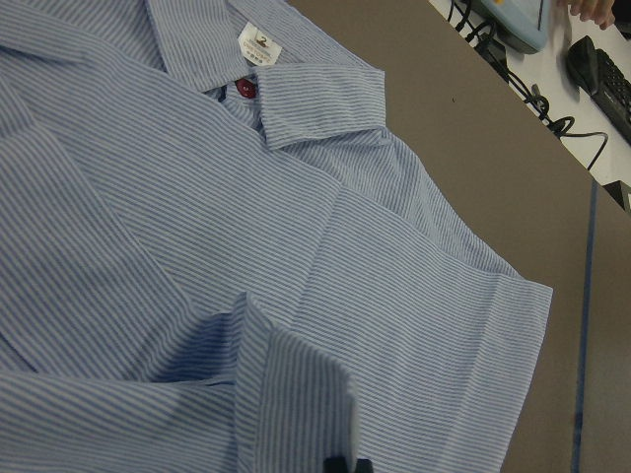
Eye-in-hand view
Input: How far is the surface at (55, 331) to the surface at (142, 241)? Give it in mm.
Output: 51
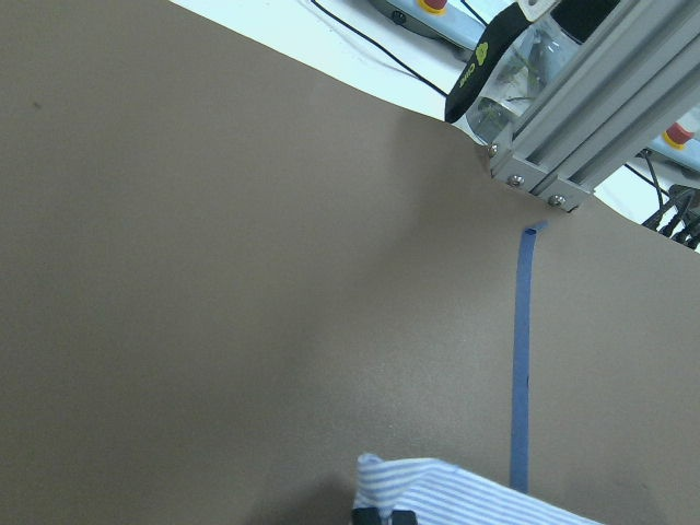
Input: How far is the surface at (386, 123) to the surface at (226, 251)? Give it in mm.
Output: 148
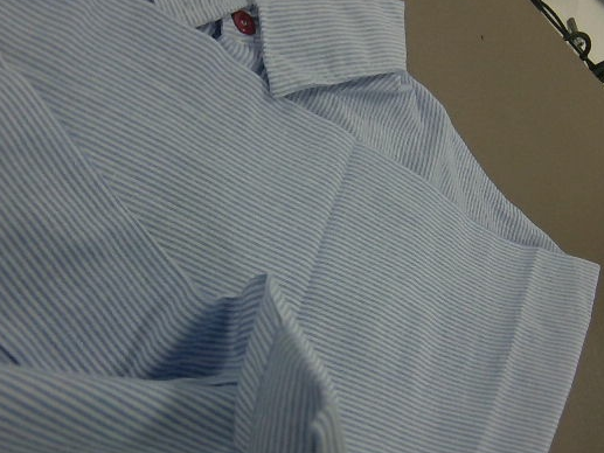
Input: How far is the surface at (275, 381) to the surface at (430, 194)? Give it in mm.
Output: 168
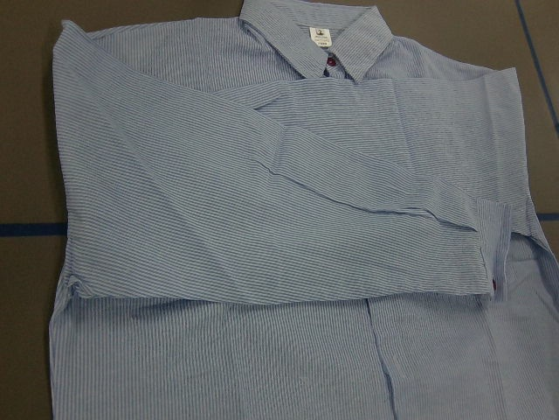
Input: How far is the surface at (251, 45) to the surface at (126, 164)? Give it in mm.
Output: 183
